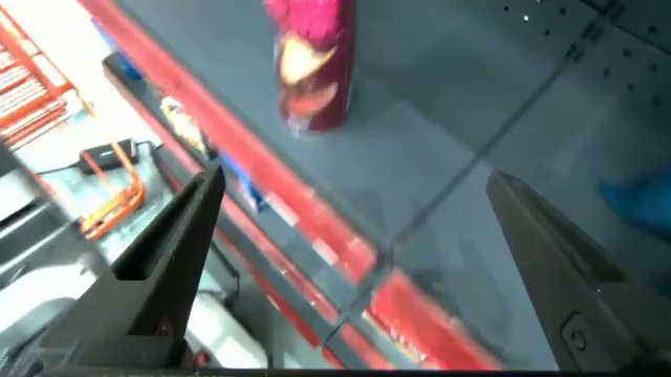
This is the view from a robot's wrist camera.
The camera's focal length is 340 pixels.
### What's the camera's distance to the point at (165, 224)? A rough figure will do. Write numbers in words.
ninety-two millimetres

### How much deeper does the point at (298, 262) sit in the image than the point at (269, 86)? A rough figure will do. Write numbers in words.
three hundred sixty-seven millimetres

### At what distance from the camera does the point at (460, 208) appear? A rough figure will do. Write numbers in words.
two hundred ninety-six millimetres

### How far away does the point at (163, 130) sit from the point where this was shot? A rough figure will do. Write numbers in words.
eight hundred sixty-six millimetres

